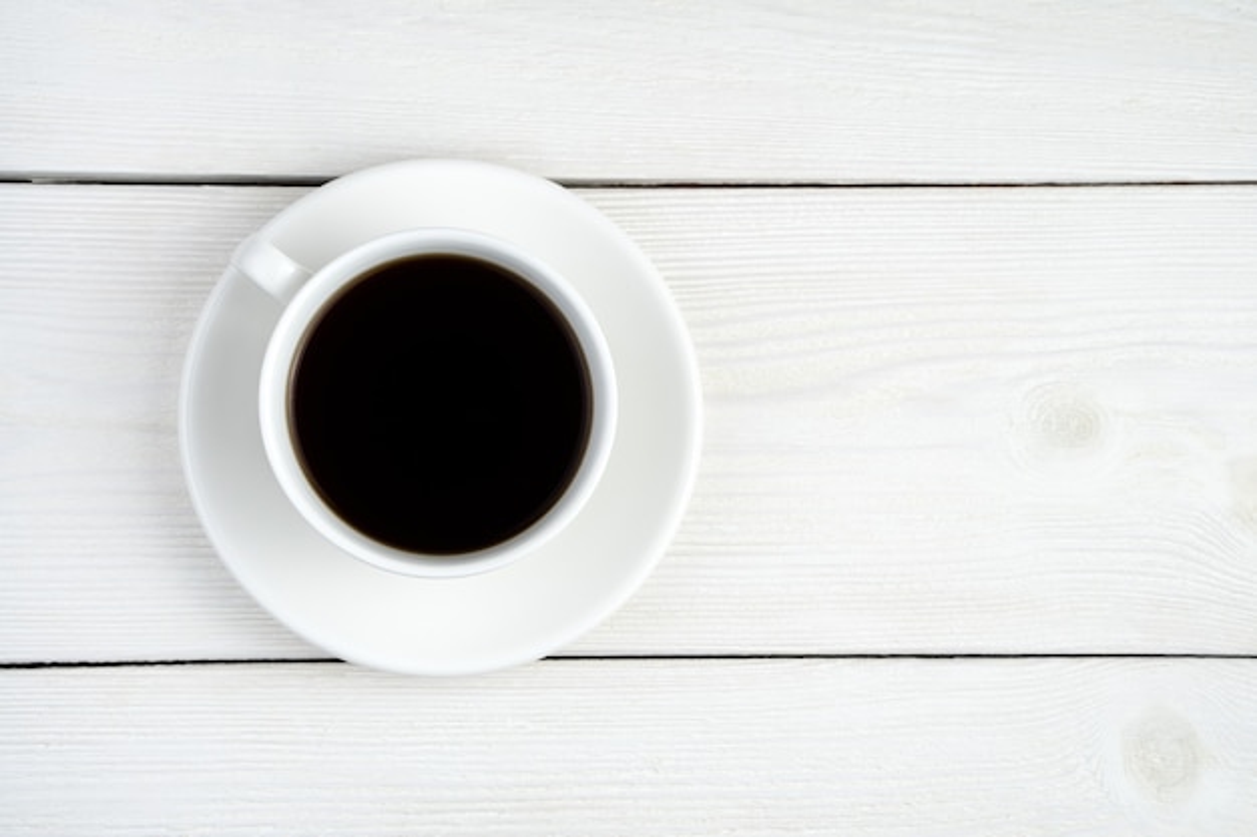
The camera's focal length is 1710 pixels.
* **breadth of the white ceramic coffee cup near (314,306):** 0.09 m.
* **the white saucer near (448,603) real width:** 0.15 m.
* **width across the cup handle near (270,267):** 0.01 m.
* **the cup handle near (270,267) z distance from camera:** 0.45 m.
